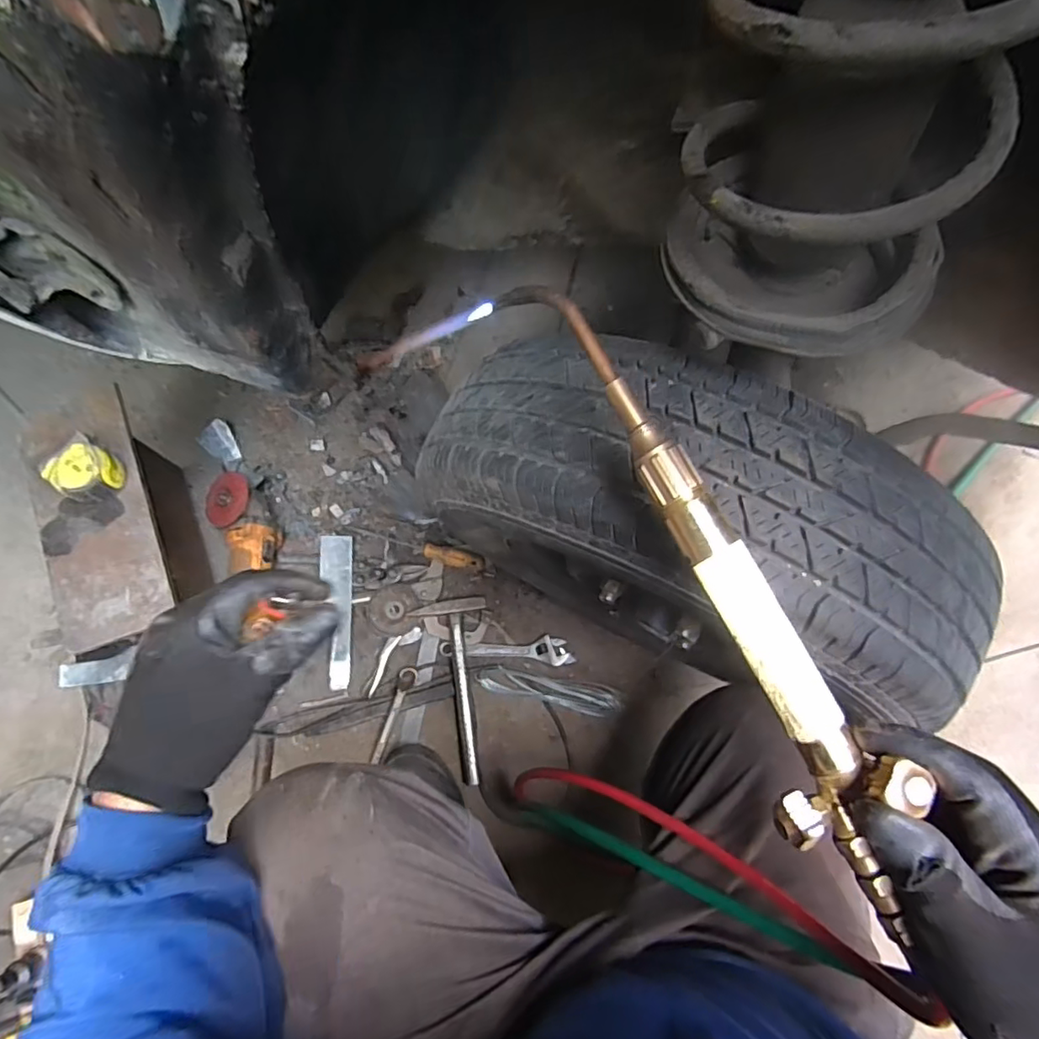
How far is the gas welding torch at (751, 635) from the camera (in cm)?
27.0
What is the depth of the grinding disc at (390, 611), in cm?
89.7
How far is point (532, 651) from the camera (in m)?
0.888
